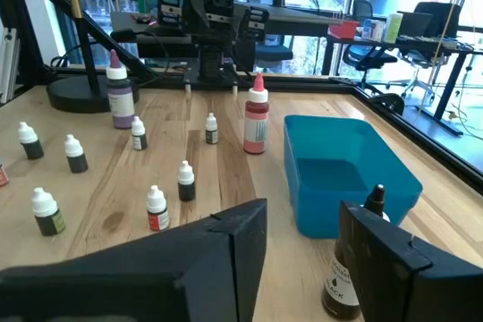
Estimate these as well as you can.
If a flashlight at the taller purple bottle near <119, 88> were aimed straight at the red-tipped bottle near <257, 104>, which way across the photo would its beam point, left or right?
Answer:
right
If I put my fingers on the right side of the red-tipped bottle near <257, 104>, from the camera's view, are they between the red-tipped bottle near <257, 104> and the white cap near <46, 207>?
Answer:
no
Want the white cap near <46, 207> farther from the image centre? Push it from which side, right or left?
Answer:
right
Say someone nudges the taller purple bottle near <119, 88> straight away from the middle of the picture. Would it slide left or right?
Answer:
left
